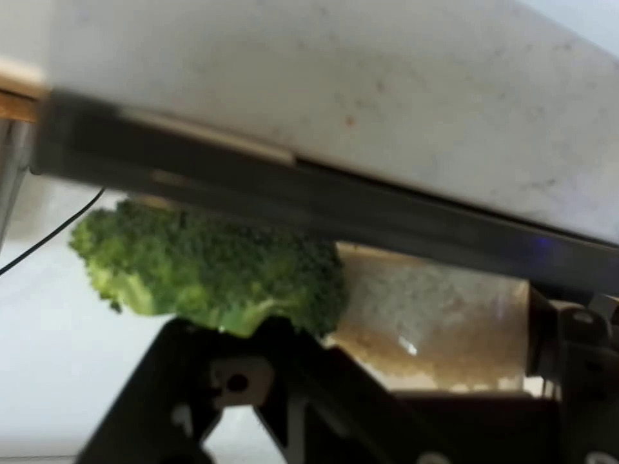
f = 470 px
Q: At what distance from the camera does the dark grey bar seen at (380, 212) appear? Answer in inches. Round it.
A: Around 3 inches.
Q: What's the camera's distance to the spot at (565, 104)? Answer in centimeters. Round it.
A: Close to 10 centimeters.
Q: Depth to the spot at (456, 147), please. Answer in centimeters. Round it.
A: About 9 centimeters.
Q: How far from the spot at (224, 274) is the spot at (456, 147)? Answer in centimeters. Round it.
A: About 5 centimeters.
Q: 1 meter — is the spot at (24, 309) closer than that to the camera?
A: yes
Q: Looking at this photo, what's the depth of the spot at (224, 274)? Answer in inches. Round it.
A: Roughly 4 inches from the viewpoint.
